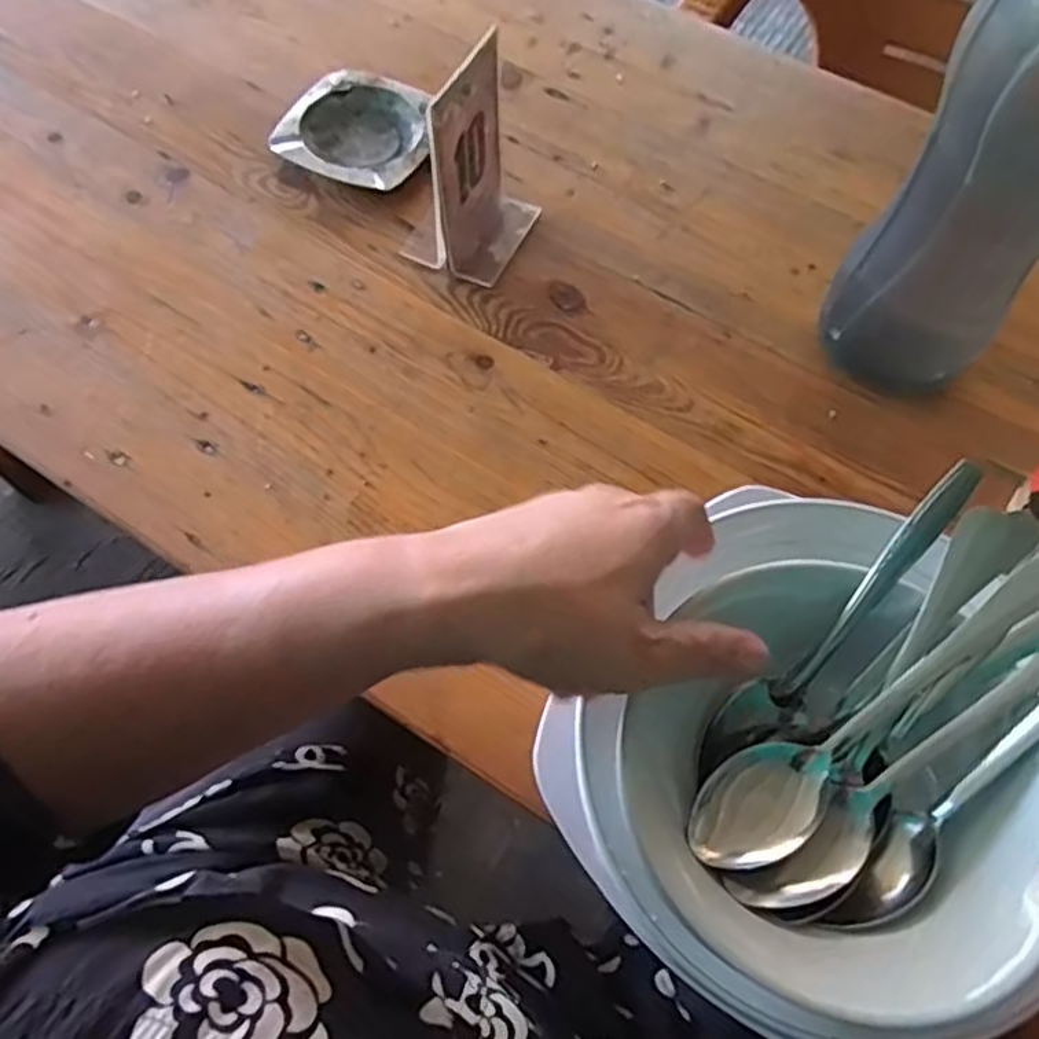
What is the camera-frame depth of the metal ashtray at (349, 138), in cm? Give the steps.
Edge pixels: (292, 104), (428, 153)
Real span across the line of sight: about 10.5 cm
Span in the image = sqrt((428 - 292)^2 + (153 - 104)^2) = 145 px
Focal length: about 810 px
Distance = focal length * real span / span in the image = 810 * 10.5 / 145 = 58.7 cm
